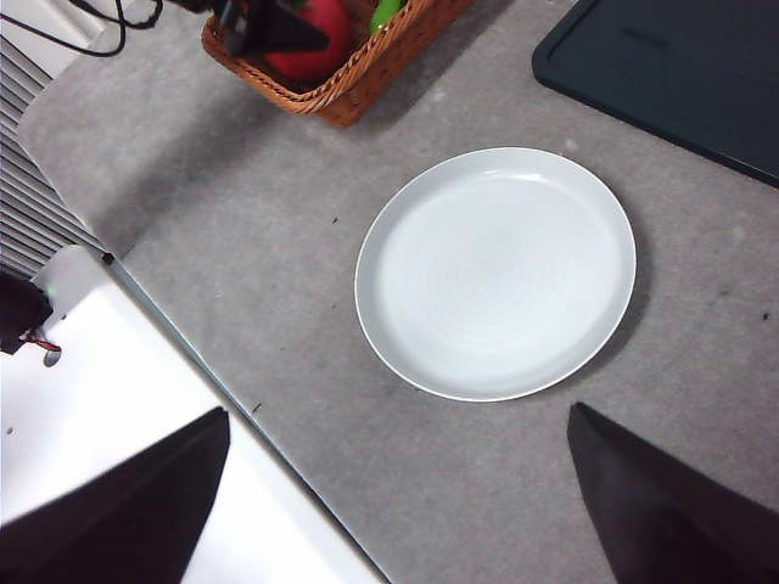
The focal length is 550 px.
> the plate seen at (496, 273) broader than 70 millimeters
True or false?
True.
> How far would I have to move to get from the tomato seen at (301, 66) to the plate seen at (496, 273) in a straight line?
Around 244 millimeters.
